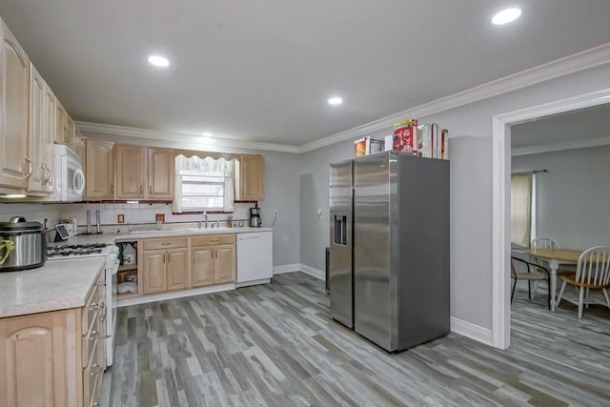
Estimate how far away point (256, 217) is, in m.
5.273
